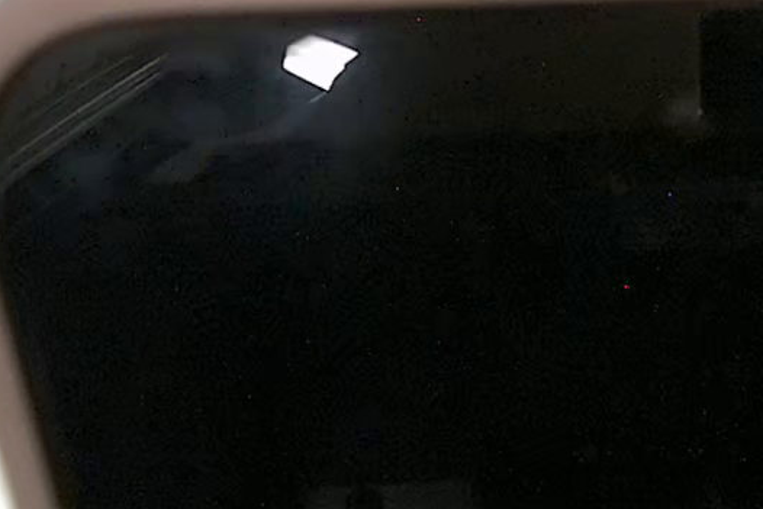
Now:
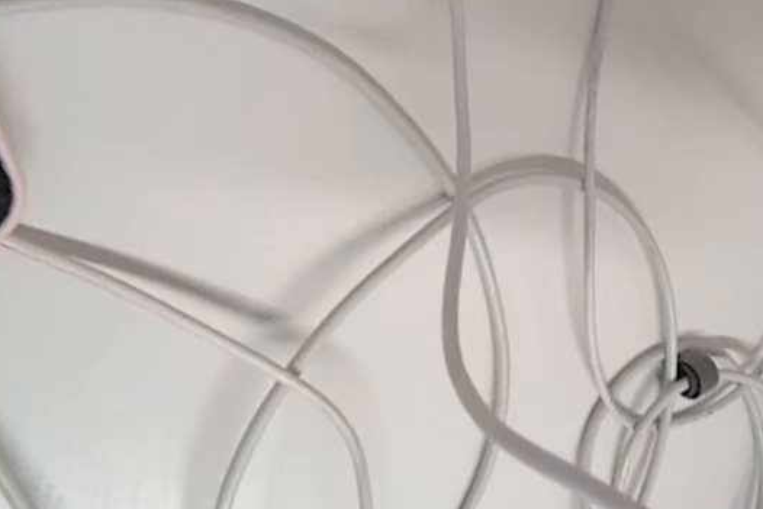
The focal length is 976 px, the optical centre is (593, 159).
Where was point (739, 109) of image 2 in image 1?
out of view
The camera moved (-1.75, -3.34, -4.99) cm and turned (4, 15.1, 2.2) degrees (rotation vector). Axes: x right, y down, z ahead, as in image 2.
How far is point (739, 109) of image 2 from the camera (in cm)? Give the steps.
In image 1: out of view, so can't triangulate
Depth by eye: about 43.8 cm
